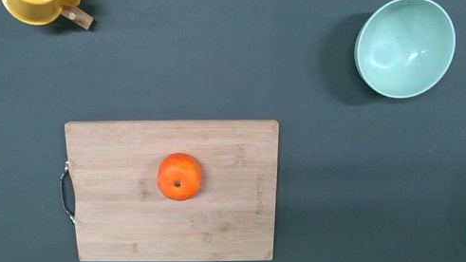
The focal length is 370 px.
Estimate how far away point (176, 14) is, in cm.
54.1
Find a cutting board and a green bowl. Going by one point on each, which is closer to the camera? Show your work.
Cutting board: at (126, 221), depth ≈ 61.1 cm
Green bowl: at (404, 45), depth ≈ 54.3 cm
Comparison: 54.3 < 61.1
Closer: green bowl
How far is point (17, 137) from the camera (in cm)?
58.3
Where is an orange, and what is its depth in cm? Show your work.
Location: (180, 176)
Opposite edges: (180, 153), (180, 200)
Apparent span = 200 - 153 = 47 px
Actual span ≈ 7.1 cm
Depth = focal length · actual span / apparent span = 370 · 7.1 / 47 = 55.9 cm
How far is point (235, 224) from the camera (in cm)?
61.0
